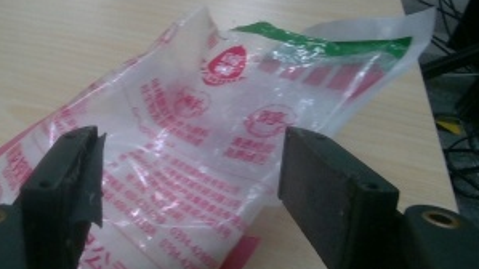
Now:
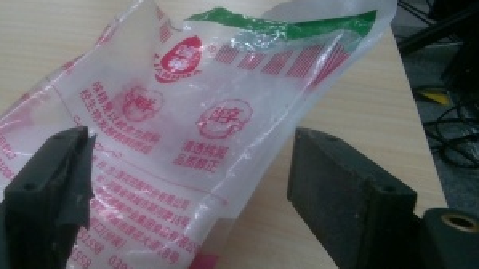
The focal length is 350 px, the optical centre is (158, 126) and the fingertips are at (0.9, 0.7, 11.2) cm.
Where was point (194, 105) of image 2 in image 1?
[240, 107]
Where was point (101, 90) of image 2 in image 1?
[158, 86]
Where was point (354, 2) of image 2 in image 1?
[391, 28]
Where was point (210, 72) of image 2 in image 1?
[254, 79]
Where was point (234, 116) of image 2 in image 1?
[280, 118]
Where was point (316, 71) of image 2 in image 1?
[354, 85]
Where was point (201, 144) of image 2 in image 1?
[248, 141]
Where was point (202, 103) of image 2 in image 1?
[248, 105]
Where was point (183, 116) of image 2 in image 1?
[230, 115]
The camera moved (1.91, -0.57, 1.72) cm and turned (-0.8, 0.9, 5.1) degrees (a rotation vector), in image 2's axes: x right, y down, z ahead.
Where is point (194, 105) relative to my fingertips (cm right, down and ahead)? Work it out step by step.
Same point in image 1: (240, 107)
Lens distortion: small
Without the rotation = (240, 107) rotated by (0.8, -0.9, -5.1) degrees = (232, 95)
Disparity in x = 232 − 194 = 38 px
Pixels from centre = 232 − 158 = 74 px
Depth = (focal length × move right − pixels from centre × move ahead) / disparity = (350 × 1.91 − 74 × 1.72) / 38 = (668.5 − 127.28) / 38 = 541.22 / 38 = 14.2 cm
Right of the camera = (x − centre x) × depth / focal length = (194 − 158) × 14.2 / 350 = 1.5 cm
Down from the camera = (y − centre y) × depth / focal length = (105 − 126) × 14.2 / 350 = -0.9 cm
Offset = (right, down, depth) − fingertips = (1.5, -0.9, 14.2) − (0.9, 0.7, 11.2) = (0.6, -1.6, 3.0) cm
Between the fingers? no
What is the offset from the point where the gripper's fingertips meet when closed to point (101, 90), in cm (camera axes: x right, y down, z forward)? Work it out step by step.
Same point in image 1: (158, 86)
Lens distortion: small
Without the rotation = (158, 86) rotated by (0.8, -0.9, -5.1) degrees = (149, 81)
Disparity in x = 149 − 101 = 48 px
Pixels from centre = 149 − 158 = -9 px
Depth = (focal length × move right − pixels from centre × move ahead) / disparity = (350 × 1.91 − (-9) × 1.72) / 48 = (668.5 − (-15.48)) / 48 = 683.98 / 48 = 14.2 cm
Right of the camera = (x − centre x) × depth / focal length = (101 − 158) × 14.2 / 350 = -2.3 cm
Down from the camera = (y − centre y) × depth / focal length = (90 − 126) × 14.2 / 350 = -1.5 cm
Offset = (right, down, depth) − fingertips = (-2.3, -1.5, 14.2) − (0.9, 0.7, 11.2) = (-3.2, -2.2, 3.0) cm
Between the fingers? no
